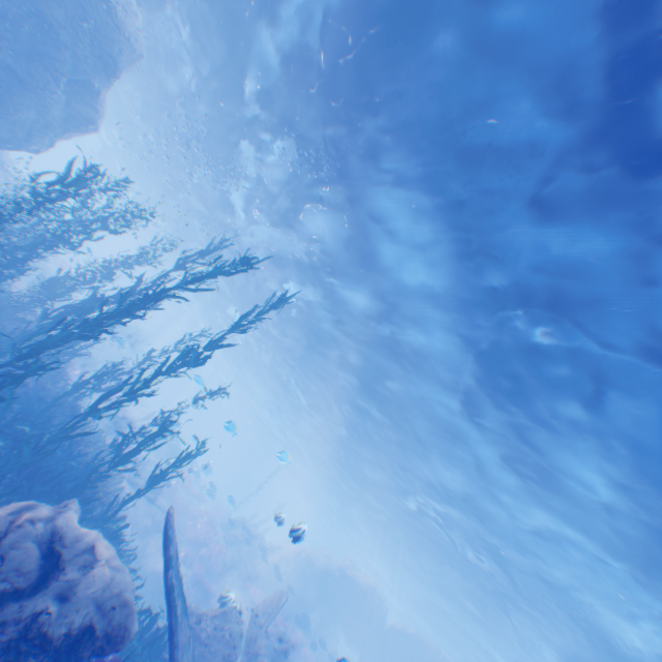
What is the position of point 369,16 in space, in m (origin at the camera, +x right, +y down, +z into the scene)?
(1.01, -8.18, 8.60)

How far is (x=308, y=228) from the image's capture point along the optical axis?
50.6 ft

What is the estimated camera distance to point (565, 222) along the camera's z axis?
25.2 feet

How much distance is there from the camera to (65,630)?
454 cm

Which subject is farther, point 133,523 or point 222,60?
point 133,523

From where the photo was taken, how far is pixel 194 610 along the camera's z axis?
455 inches

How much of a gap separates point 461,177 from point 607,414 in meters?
7.74

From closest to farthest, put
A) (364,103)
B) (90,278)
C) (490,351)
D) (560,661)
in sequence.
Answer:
1. (364,103)
2. (490,351)
3. (90,278)
4. (560,661)

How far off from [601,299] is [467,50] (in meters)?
6.54

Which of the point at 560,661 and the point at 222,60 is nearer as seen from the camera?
the point at 222,60

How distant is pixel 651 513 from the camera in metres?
9.81

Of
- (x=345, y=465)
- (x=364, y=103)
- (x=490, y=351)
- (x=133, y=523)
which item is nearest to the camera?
(x=364, y=103)

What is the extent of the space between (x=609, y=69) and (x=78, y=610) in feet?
40.6

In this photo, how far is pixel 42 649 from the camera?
454 centimetres

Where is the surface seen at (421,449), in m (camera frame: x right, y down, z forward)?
(4.94, 6.46, 18.06)

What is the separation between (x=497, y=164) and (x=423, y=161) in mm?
2132

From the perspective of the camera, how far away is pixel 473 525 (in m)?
18.1

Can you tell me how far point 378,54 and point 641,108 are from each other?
248 inches

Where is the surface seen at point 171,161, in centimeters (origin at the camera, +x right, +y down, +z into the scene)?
(-1158, -1225, 2398)

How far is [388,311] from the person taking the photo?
14.2m

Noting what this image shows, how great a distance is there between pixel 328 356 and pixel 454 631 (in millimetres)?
30295

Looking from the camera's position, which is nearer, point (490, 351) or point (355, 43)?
point (355, 43)

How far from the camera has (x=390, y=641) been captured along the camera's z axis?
85.9 feet
